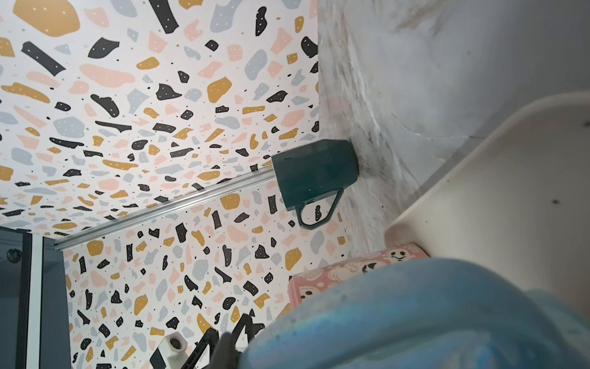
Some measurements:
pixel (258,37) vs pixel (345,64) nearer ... pixel (345,64)
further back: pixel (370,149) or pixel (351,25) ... pixel (370,149)
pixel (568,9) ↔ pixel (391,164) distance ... 177 mm
